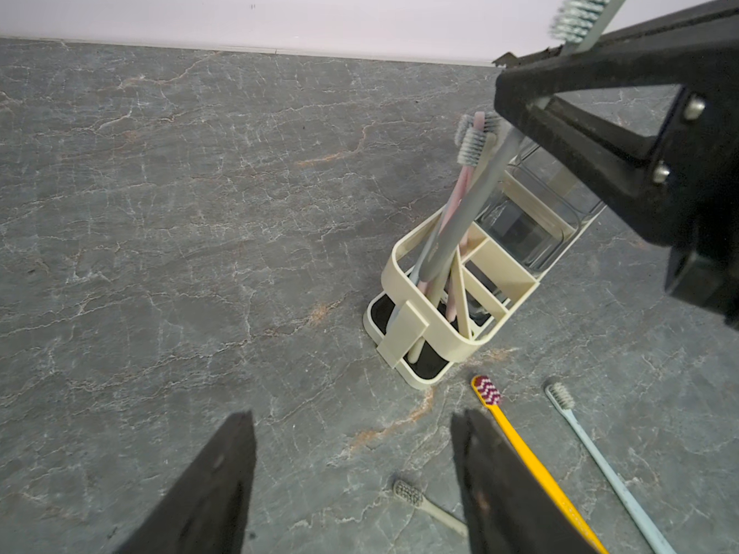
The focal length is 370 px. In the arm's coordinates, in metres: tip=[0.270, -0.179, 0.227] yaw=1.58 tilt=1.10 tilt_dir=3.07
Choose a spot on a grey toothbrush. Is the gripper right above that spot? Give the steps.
Grey toothbrush: pixel (558, 392)
Spot straight below the gripper: (299, 482)
Offset right in the image ≈ 0.213 m
Offset up in the image ≈ 0.061 m
Image right, in the arm's axes = (cos(yaw), sin(yaw)) = (cos(1.58), sin(1.58)) = (-0.009, 1.000)
Image up, in the arm's axes = (-sin(yaw), cos(yaw)) = (-1.000, -0.009)
Move = offset right × image right + offset up × image up = 0.213 × (-0.009, 1.000) + 0.061 × (-1.000, -0.009) = (-0.063, 0.212) m
New position = tip + move = (0.270, -0.179) + (-0.063, 0.212) = (0.207, 0.033) m
Length of the move = √((-0.063)² + 0.212²) = 0.221 m
Lined up (within 0.02 m)? 0.221 ≥ 0.02, so no
